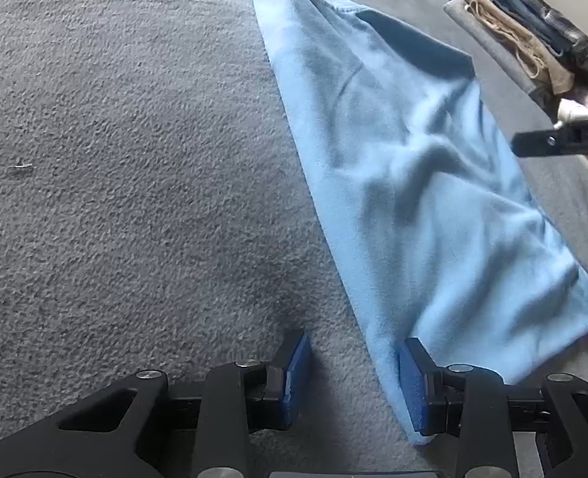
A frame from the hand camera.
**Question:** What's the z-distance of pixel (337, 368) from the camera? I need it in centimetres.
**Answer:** 15.1 centimetres

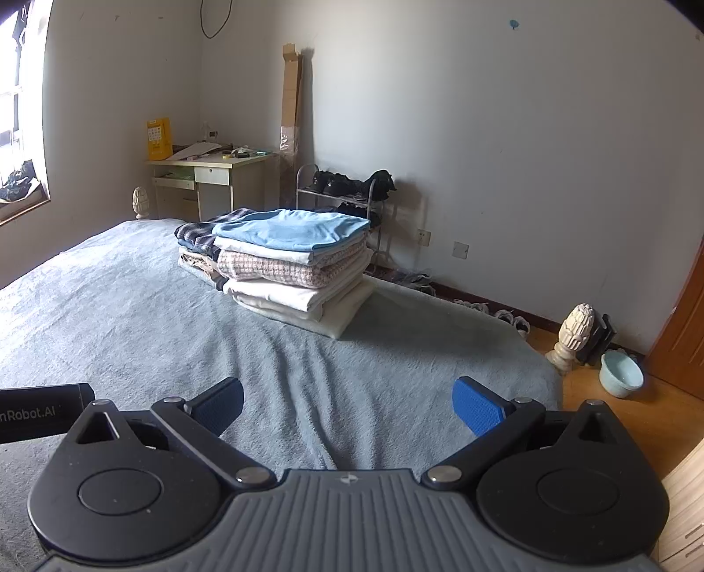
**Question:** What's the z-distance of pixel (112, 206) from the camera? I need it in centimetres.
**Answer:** 157.9 centimetres

